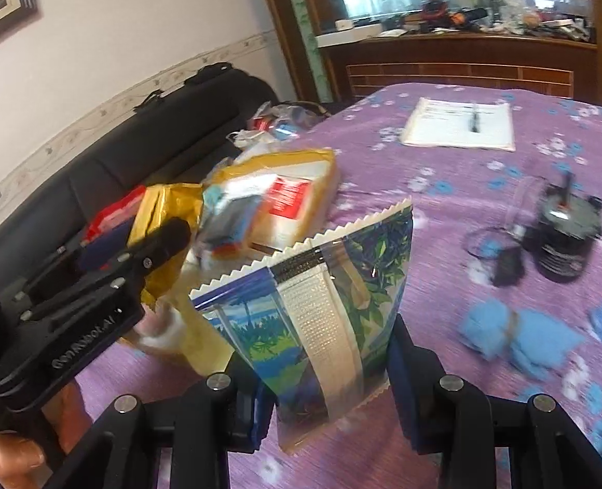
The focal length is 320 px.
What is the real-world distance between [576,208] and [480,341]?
141 mm

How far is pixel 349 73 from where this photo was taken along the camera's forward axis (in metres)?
1.34

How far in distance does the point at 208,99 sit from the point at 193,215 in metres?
1.31

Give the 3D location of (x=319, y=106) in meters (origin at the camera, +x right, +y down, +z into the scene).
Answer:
(0.075, -0.628, 1.358)

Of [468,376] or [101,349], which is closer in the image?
[101,349]

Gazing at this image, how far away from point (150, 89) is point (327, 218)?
4.471 ft

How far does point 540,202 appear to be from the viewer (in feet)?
0.67

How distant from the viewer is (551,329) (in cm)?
15.1

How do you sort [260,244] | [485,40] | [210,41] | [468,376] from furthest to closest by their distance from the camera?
1. [210,41]
2. [485,40]
3. [260,244]
4. [468,376]

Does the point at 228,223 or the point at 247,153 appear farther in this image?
the point at 247,153

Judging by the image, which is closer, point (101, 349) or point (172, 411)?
point (172, 411)

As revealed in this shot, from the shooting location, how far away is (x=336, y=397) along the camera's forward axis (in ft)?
0.33

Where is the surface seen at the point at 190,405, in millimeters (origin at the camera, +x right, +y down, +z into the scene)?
(-29, 41, 71)

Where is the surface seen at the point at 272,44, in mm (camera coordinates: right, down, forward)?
(-198, -1208, 1656)

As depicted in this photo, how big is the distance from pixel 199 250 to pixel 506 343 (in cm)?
25.0

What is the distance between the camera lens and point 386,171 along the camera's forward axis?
16.01 inches

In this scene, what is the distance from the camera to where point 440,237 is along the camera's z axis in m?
0.29

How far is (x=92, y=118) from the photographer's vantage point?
3.595 feet

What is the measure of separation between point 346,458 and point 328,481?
2.0 centimetres

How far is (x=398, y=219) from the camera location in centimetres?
9.0

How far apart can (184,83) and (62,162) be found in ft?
2.26

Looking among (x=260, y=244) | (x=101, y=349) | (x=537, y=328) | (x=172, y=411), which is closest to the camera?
(x=172, y=411)

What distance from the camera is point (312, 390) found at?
9.4 centimetres
